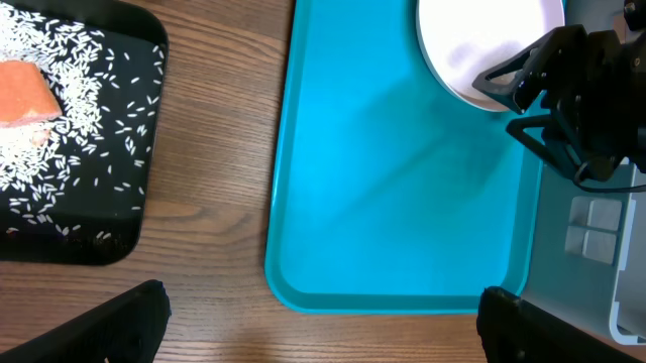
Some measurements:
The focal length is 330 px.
**Question:** Determine whether the black tray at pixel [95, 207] is positioned to the right of the gripper in the frame.
**Answer:** no

**Question:** would 7 cm of forward travel leave the gripper short of the black tray
**Answer:** yes

